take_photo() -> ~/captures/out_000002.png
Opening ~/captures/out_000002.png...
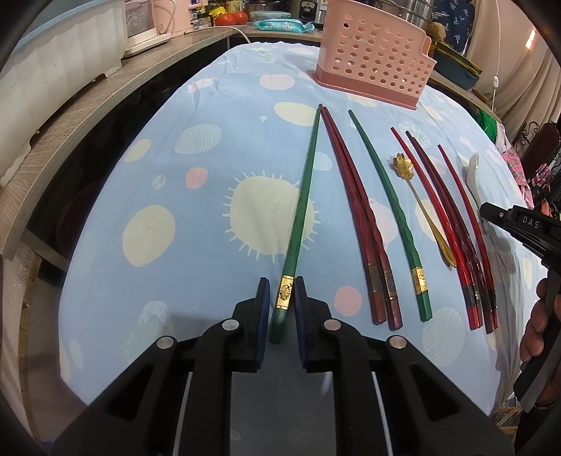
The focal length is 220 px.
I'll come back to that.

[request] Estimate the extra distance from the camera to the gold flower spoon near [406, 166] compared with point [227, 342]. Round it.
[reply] 11 centimeters
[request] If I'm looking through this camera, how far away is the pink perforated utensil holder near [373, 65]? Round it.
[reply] 22 centimeters
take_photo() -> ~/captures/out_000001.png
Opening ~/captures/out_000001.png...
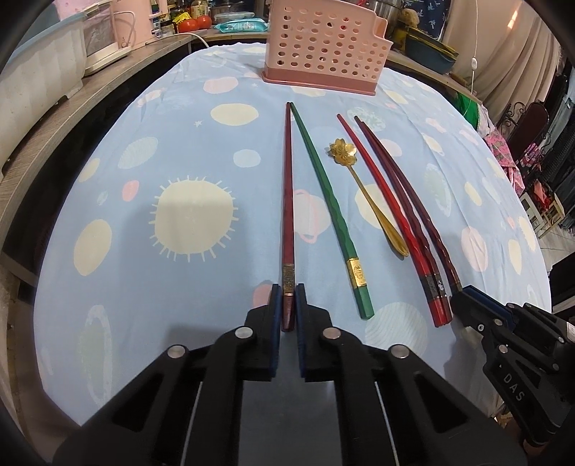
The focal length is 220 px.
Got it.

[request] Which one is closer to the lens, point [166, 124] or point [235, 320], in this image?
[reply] Point [235, 320]
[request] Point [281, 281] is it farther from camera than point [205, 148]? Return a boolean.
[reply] False
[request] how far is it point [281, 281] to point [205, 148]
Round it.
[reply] 14 centimeters
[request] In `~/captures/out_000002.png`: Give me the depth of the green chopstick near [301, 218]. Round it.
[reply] 15 centimeters
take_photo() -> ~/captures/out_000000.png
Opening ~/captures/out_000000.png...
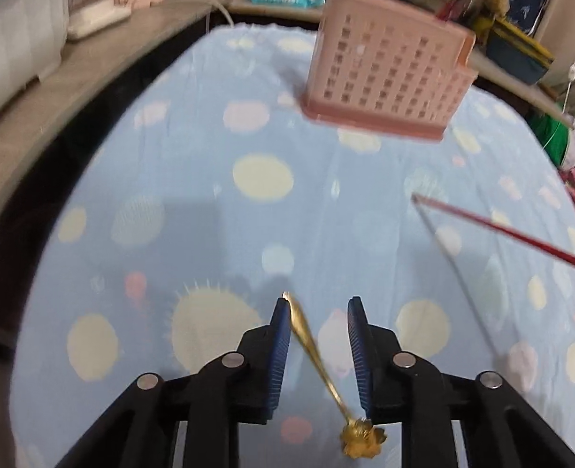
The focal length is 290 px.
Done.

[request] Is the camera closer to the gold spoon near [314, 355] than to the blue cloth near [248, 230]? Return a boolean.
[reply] True
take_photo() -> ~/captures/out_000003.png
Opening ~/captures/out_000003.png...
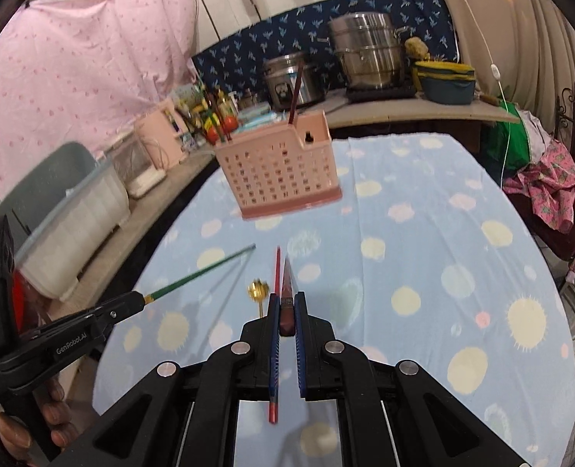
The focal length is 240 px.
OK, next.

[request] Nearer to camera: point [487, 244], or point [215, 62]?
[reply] Point [487, 244]
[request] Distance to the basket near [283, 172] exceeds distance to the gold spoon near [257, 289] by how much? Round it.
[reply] 8 centimeters
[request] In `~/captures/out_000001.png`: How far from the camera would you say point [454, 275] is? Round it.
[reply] 14 centimeters
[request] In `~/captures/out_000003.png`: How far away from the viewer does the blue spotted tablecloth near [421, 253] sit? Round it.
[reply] 27 centimeters
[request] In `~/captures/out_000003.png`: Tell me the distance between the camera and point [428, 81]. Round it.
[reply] 59 centimeters
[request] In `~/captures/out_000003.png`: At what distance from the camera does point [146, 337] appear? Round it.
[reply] 30 centimeters
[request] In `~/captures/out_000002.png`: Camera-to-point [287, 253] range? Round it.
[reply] 14 centimeters
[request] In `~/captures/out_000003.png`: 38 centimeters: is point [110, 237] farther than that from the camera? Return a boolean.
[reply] True
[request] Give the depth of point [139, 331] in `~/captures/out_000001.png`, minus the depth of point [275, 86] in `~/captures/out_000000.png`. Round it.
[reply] -22 centimeters
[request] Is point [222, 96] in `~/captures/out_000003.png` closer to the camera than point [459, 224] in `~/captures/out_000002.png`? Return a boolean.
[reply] False
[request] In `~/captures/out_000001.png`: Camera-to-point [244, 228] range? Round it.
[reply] 15 centimeters
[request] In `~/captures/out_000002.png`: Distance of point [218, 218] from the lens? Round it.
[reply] 14 centimeters
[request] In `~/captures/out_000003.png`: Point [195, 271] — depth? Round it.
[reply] 37 centimeters
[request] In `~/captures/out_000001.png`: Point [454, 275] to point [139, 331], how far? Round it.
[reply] 23 centimeters
